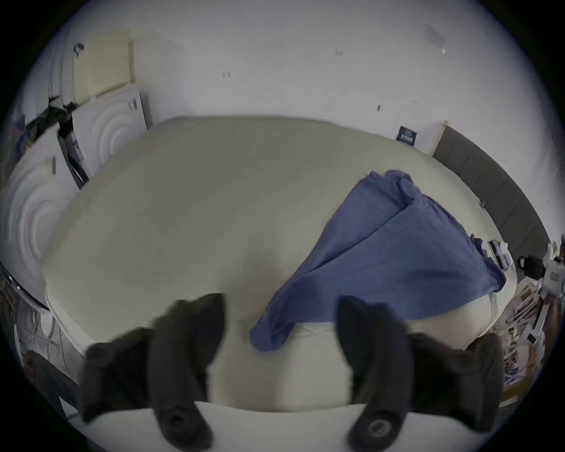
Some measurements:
Question: Is it the case that point (420, 158) is closer to the camera than point (410, 171)?
Answer: no

Question: Estimate the camera's range to point (257, 188). Use inches.
Answer: 14.1 inches

Question: Measure the straight-line distance from point (342, 153) to point (405, 188). Use inches.
Answer: 10.7 inches

Question: Compute the depth of point (274, 89) in camera coordinates. Use inches.
Answer: 30.1 inches

